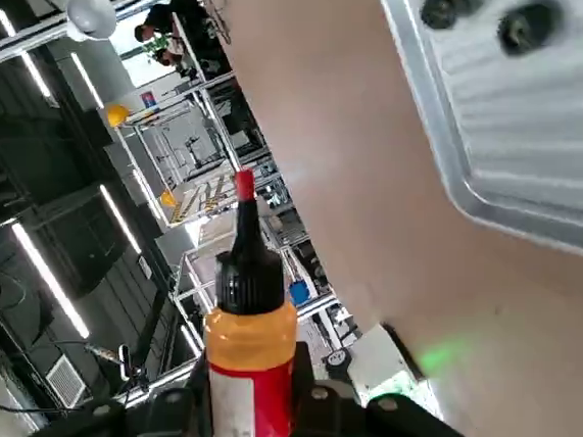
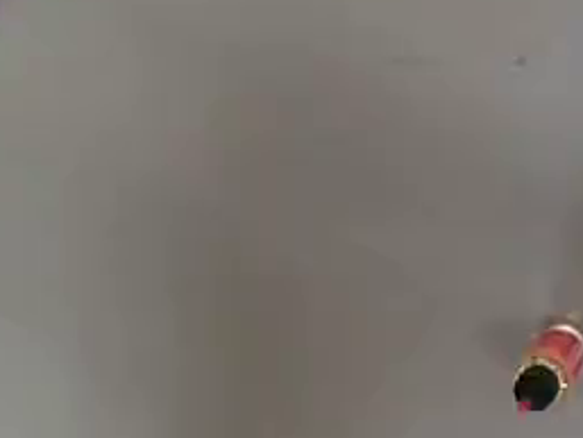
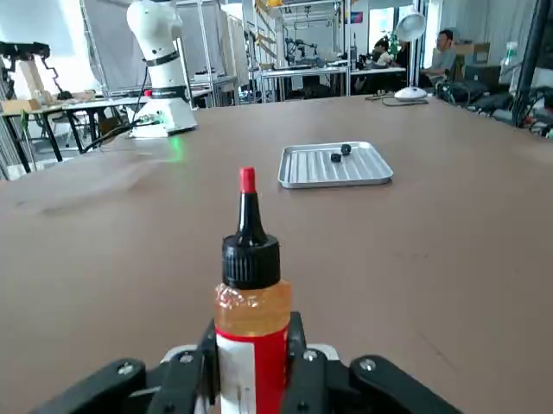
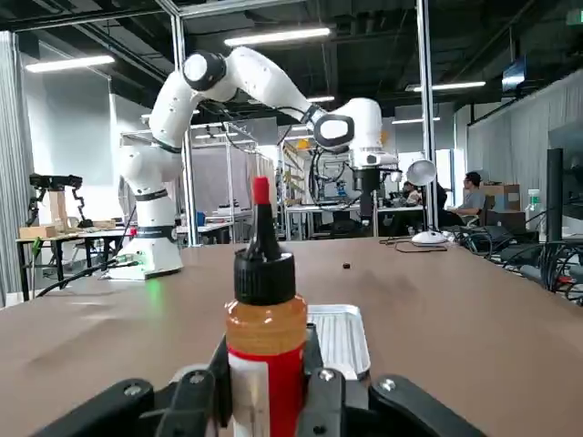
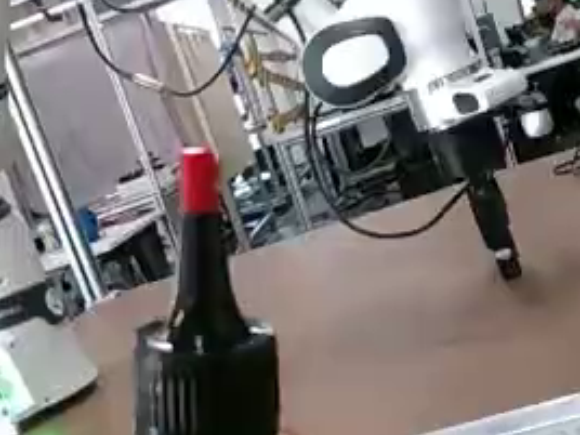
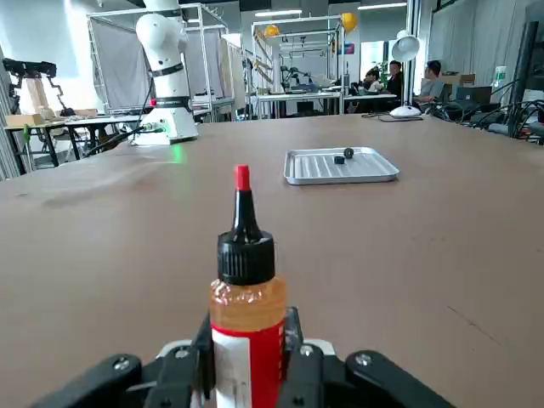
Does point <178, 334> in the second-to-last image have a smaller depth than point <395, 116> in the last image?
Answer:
Yes
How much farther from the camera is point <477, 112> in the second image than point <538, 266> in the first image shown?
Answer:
29.0 cm
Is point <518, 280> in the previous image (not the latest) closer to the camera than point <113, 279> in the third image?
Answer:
No
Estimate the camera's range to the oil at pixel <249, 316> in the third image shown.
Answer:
11.4 cm
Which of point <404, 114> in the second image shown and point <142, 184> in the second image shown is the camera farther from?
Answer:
Point <142, 184> in the second image shown
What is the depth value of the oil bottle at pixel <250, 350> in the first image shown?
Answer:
11.3 cm
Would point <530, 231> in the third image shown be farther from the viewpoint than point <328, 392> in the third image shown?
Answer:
Yes
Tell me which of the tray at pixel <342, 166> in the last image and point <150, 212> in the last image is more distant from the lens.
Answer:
The tray at pixel <342, 166> in the last image
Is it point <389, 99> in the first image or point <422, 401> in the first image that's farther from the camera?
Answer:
Point <422, 401> in the first image
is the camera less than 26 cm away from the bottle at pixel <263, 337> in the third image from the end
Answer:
Yes
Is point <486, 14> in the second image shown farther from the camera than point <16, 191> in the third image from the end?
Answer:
No
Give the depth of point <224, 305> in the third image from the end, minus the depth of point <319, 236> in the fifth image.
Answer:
-81.3 cm
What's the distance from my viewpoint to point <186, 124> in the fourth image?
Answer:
106.2 cm
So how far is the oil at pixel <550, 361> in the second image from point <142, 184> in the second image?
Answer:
33.9 cm
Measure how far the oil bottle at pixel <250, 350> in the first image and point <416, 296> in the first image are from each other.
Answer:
46.7 cm
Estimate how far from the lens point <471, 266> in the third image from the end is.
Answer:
97.2 cm
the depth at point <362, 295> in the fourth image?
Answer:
76.0 cm
